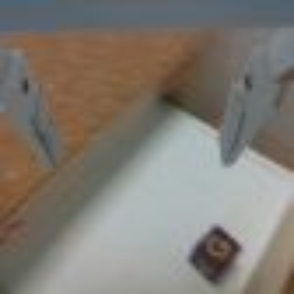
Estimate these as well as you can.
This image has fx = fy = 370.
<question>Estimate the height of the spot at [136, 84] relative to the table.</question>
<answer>Its height is 0.0 inches.</answer>
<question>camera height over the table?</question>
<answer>It's 10.2 inches up.</answer>
